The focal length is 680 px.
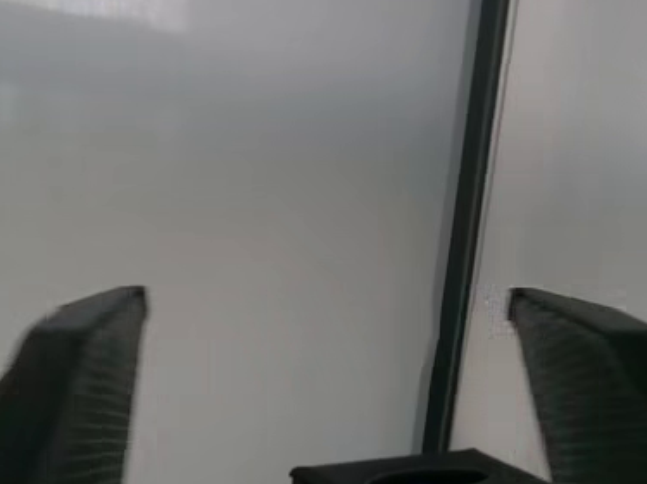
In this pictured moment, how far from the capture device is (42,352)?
7.2 centimetres

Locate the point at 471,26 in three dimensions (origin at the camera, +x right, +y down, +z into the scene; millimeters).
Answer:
(199, -292, 950)

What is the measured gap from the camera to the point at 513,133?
98.3 cm

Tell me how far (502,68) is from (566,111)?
10.7 centimetres

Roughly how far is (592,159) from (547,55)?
6.35 inches

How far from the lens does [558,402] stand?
92 millimetres

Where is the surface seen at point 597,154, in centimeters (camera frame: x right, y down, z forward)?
(33.7, -10.9, 87.6)

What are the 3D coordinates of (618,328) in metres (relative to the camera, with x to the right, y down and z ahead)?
(0.034, 0.010, 0.082)

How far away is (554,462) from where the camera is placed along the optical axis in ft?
0.307

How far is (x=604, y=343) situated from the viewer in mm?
80

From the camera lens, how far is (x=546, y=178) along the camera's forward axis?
3.089 feet

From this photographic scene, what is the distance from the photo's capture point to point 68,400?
6.6 cm

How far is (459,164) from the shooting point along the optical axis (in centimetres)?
96.8

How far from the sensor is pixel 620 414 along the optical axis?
0.250 ft
